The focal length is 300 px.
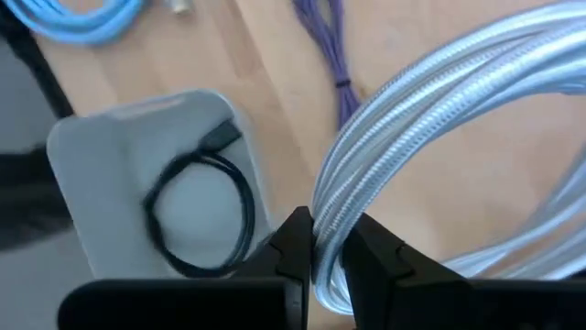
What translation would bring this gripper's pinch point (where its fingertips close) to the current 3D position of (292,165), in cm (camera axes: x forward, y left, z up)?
(17.4, 1.2, 2.0)

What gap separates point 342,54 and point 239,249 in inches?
8.32

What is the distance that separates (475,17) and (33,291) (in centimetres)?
53.2

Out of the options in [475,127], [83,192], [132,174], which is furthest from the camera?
[132,174]

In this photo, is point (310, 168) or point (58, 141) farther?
point (310, 168)

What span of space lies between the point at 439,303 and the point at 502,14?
0.969 feet

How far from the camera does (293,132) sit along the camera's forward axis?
0.28 m

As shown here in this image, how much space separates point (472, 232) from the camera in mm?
282

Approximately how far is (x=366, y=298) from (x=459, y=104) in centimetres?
5.3

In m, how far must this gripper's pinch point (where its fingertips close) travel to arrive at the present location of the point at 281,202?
0.18

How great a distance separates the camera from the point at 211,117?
0.917 ft

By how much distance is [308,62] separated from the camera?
0.869ft

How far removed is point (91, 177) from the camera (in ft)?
0.82

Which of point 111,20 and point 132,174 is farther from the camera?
point 132,174

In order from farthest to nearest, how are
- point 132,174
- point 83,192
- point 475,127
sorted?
point 132,174 → point 475,127 → point 83,192

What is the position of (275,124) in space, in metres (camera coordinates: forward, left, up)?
(0.277, 0.018, 0.040)

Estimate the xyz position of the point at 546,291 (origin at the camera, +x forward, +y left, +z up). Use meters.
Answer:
(0.034, -0.029, -0.015)

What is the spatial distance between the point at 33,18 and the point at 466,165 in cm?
41.1

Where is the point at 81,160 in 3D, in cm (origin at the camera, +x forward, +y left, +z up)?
(24.1, 17.5, 0.5)

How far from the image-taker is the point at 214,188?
0.29 m

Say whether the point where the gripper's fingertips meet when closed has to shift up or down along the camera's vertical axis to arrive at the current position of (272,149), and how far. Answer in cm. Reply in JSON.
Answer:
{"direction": "up", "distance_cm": 3.5}

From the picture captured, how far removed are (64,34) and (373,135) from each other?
0.31 meters

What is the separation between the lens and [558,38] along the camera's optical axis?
66 mm

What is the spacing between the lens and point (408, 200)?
0.28 meters

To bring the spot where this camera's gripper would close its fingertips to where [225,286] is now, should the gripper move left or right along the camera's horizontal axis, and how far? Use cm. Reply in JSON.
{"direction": "left", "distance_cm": 1.9}

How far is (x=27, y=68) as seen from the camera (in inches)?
11.08
